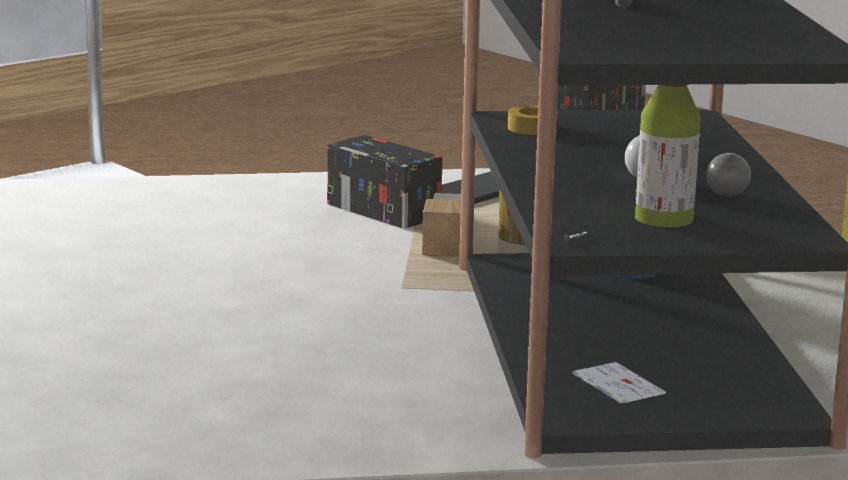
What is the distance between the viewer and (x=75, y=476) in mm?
1584

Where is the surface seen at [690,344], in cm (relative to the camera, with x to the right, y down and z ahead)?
(27.5, 10.8, 185.6)

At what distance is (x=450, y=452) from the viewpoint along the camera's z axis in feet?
5.395

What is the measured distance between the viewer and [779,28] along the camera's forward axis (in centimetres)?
168.5

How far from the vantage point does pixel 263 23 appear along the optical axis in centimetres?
612.0

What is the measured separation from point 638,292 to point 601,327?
120 millimetres

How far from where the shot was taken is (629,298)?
6.500 feet

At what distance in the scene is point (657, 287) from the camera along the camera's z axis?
2.016m

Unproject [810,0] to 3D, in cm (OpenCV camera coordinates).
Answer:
(117.7, -72.9, 547.8)

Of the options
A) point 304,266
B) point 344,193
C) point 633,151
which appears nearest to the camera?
point 633,151

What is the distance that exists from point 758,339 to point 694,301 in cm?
12.1

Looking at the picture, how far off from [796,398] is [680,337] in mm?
178

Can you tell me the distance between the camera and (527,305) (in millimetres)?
1955

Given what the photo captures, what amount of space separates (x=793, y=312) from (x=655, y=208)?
40.5cm

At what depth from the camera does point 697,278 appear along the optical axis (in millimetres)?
2047

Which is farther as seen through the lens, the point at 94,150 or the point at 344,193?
the point at 94,150

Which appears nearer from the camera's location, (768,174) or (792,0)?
(768,174)
